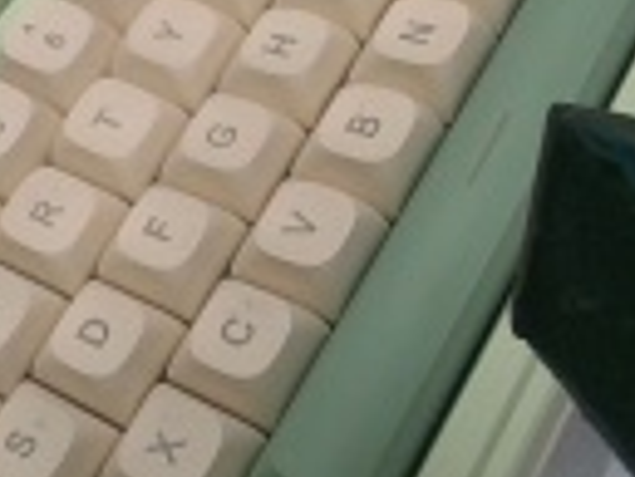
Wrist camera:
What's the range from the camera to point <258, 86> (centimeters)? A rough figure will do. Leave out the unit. 17
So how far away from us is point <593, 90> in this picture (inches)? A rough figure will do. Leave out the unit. 7
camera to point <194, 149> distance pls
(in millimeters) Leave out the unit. 167
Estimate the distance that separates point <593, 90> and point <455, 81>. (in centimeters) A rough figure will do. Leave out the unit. 2
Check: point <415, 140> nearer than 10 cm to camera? No.
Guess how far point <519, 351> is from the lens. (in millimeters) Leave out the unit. 155
